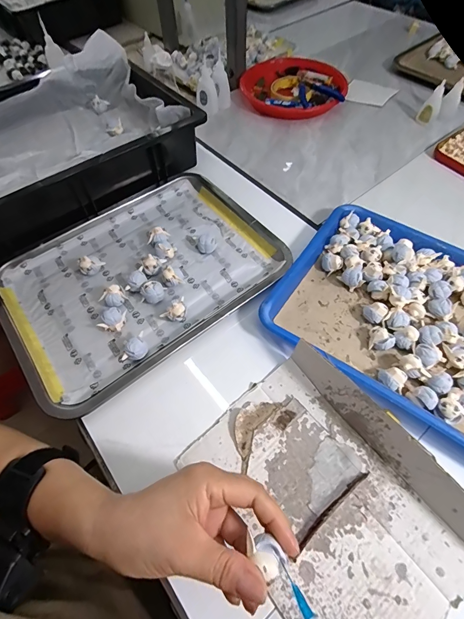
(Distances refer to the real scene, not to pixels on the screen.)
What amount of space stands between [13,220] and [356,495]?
53.3cm

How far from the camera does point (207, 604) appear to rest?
0.277 meters

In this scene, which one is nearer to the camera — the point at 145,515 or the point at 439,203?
the point at 145,515

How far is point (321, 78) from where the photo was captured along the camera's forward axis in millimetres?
654

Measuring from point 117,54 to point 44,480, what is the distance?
2.279 feet

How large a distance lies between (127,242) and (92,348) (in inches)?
6.73

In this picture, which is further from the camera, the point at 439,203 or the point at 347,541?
the point at 439,203

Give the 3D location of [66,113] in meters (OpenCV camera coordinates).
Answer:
(-0.334, -0.394, 0.623)

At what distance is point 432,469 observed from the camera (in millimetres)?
281

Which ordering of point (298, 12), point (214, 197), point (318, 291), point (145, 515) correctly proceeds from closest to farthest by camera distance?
1. point (145, 515)
2. point (318, 291)
3. point (214, 197)
4. point (298, 12)

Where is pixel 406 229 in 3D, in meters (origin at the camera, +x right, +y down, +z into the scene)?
(0.236, -0.109, 0.438)

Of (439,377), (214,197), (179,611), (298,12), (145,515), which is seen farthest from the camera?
(298,12)

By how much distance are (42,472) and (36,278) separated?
0.954 ft

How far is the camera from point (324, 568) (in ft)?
0.928

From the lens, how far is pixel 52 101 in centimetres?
62.0

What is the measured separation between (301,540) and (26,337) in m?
0.367

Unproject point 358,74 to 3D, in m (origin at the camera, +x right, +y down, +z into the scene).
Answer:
(0.277, -0.517, 0.692)

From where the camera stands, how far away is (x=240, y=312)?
0.385 m

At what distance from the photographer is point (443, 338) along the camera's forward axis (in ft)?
1.197

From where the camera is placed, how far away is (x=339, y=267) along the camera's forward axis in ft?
1.388

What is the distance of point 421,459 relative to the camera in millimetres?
287

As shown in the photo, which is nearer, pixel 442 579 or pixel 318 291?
pixel 442 579

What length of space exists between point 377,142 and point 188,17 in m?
0.618
